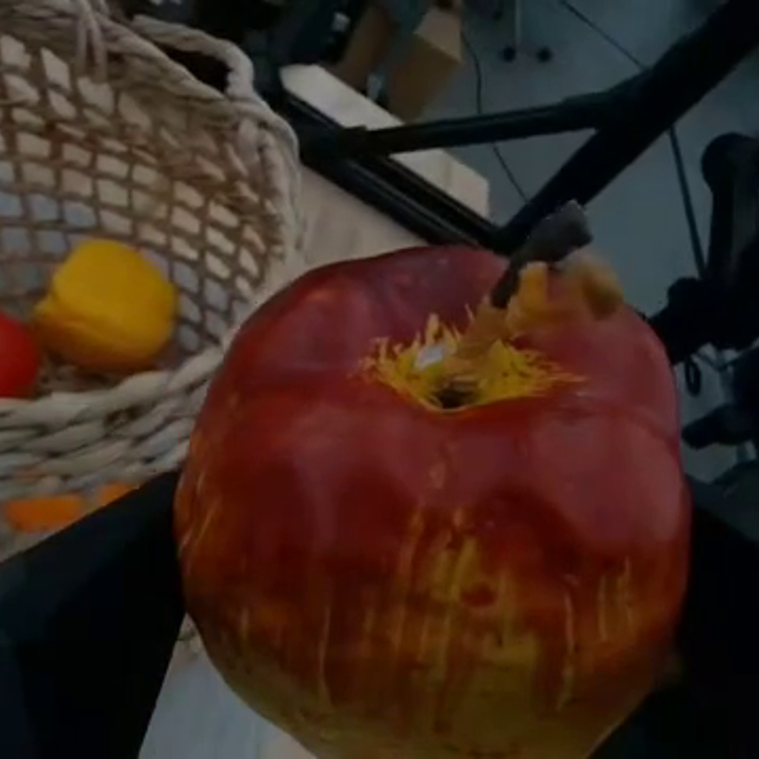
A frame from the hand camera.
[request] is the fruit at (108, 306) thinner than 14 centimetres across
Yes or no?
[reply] yes
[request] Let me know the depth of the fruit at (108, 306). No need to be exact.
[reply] 16 inches
